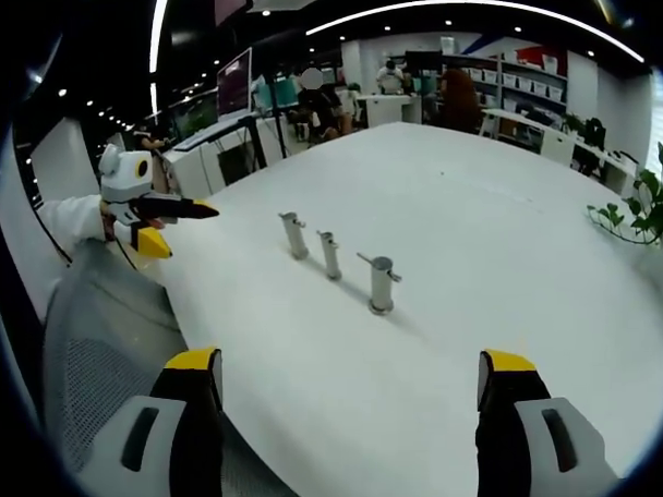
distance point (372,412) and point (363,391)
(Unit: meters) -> 0.021 meters
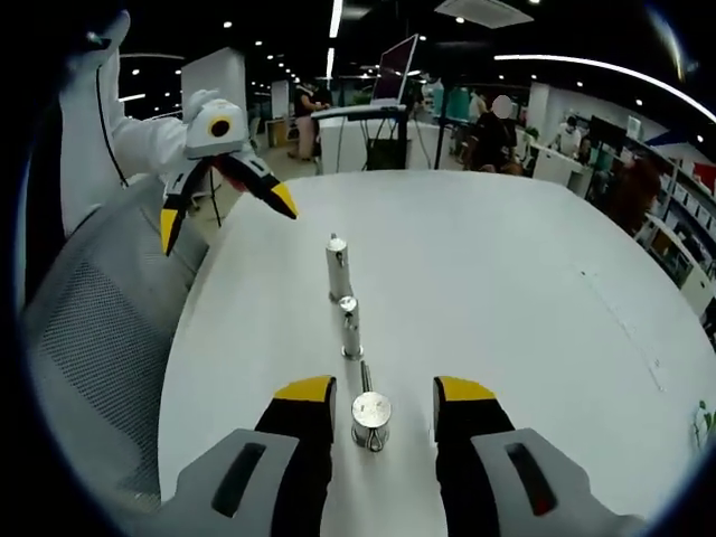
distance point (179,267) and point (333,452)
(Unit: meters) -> 0.315 meters
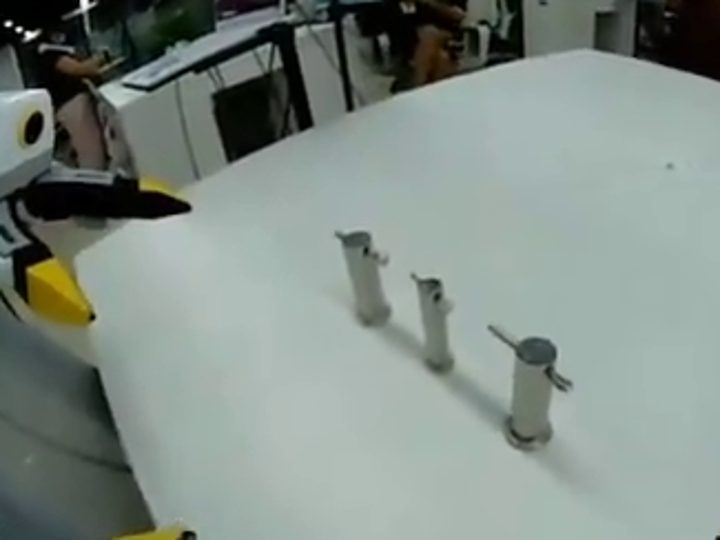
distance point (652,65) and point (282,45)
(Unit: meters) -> 0.811 meters
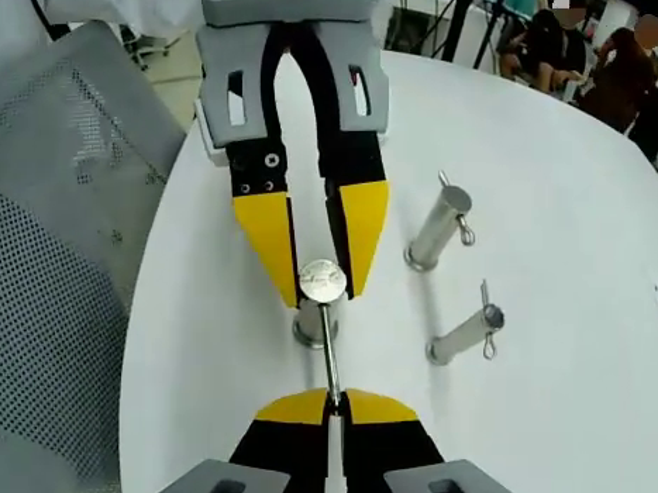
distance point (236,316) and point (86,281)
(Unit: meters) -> 0.130 meters
